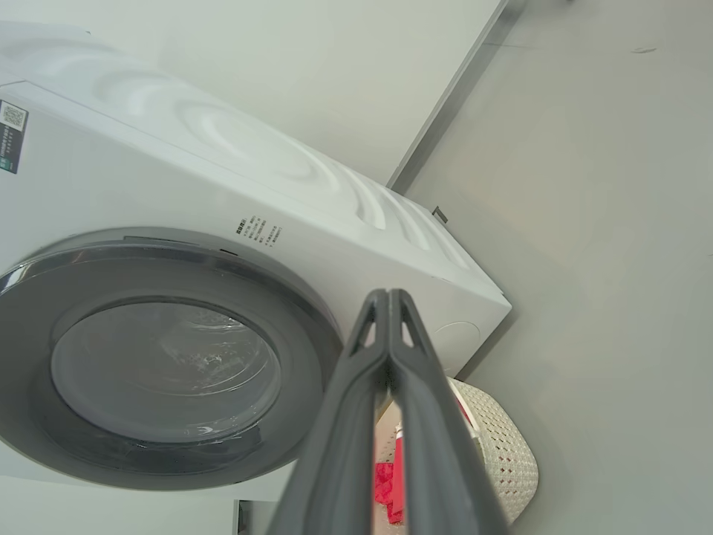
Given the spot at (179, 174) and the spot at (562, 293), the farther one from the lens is the spot at (562, 293).
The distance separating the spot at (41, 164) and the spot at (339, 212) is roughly 12 inches.
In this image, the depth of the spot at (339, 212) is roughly 20 inches.
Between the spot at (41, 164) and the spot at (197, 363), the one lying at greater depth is the spot at (197, 363).
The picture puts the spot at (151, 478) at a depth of 22 inches.
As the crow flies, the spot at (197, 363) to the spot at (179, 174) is 12 inches.
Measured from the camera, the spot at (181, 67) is 33 inches away.
